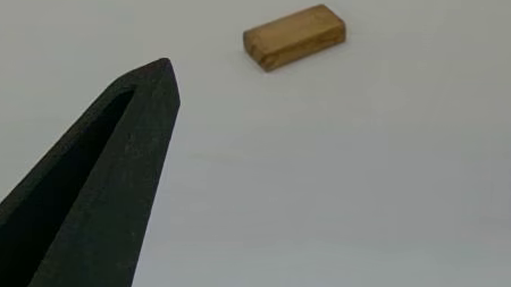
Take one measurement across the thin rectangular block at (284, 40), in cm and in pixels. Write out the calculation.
Real span ≈ 6.7 cm
Endpoints: (248, 54), (341, 20)
Apparent span = √((341 - 248)² + (54 - 20)²) = 99 px
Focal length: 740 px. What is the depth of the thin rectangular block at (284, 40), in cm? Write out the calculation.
Depth = focal length × real span / apparent span = 740 × 6.7 / 99 = 50.1 cm
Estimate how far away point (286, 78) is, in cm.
48.3
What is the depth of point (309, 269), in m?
0.38
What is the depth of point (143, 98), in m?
0.11
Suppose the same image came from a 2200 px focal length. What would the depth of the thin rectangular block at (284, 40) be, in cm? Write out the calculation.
Depth = focal length × real span / apparent span = 2200 × 6.7 / 99 = 148.9 cm
